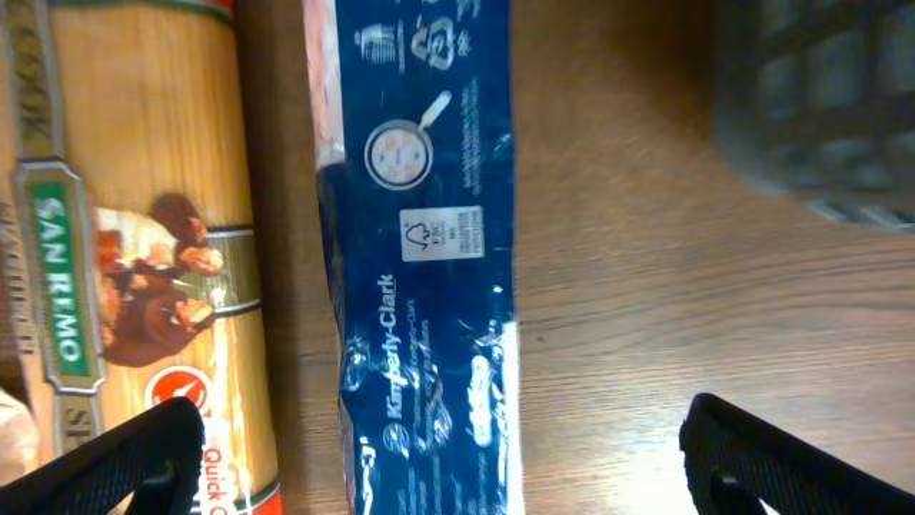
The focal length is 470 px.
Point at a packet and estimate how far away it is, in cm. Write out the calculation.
Location: (408, 56)
Edges: (326, 259), (510, 253)
Apparent size = sqrt((510 - 326)**2 + (259 - 253)**2) = 184 px
Real size ~ 5.0 cm
Depth = focal length * real size / apparent size = 470 * 5.0 / 184 = 12.8 cm
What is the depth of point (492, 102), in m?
0.121
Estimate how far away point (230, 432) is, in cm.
16.7
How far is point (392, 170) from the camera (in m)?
0.120
